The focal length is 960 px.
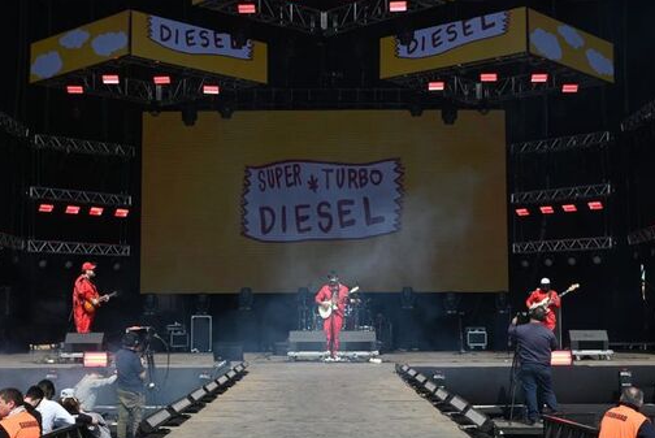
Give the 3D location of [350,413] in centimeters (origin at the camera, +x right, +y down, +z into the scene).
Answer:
(24, 208, 1029)

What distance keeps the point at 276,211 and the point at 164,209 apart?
9.98 ft

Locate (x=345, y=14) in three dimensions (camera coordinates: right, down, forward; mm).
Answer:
(439, -5108, 24092)

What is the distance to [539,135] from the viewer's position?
26930mm

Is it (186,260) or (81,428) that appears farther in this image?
(186,260)

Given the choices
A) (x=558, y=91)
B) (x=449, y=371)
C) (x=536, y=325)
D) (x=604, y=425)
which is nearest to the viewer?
(x=604, y=425)

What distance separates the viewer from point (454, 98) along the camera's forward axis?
81.9ft

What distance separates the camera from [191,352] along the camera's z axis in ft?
80.2

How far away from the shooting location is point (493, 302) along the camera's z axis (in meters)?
26.5

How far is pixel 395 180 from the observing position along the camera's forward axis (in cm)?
2627

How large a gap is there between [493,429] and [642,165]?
1776 cm

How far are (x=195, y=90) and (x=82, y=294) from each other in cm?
713

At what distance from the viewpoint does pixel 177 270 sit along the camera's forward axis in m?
25.9

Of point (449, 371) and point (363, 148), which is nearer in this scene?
point (449, 371)

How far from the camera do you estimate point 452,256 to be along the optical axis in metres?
25.8

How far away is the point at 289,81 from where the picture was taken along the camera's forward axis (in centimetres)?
2712

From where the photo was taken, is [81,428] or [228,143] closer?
[81,428]

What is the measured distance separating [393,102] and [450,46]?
17.4ft

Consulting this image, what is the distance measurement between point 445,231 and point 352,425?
670 inches

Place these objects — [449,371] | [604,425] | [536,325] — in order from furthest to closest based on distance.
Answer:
[449,371]
[536,325]
[604,425]

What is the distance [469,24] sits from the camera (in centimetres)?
2147

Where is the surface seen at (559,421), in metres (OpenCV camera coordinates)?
(2.36, 2.06, 9.80)

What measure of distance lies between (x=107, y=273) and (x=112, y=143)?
367cm
